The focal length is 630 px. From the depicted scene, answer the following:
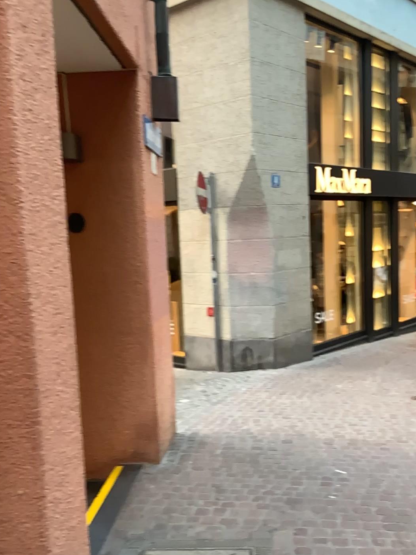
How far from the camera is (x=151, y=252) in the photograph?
15.2ft

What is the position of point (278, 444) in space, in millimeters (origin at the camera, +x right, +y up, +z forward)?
(541, -1285, 4807)

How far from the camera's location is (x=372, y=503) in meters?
3.62

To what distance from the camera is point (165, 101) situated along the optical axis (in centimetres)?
484

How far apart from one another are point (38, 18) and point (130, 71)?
239 centimetres

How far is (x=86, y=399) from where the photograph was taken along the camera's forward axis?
4383 millimetres

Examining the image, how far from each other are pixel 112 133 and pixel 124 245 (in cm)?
77

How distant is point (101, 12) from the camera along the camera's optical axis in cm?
300

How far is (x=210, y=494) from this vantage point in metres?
3.84

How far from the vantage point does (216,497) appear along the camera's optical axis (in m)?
3.78

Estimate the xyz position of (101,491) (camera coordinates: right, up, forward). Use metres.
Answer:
(-0.64, -1.28, 3.75)

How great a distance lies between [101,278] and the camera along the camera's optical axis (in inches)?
172

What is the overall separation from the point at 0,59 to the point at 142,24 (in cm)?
287

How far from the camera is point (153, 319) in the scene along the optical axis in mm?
4717

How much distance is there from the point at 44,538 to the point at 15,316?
75 centimetres

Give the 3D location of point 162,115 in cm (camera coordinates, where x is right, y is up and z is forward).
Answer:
(-34, 122, 484)
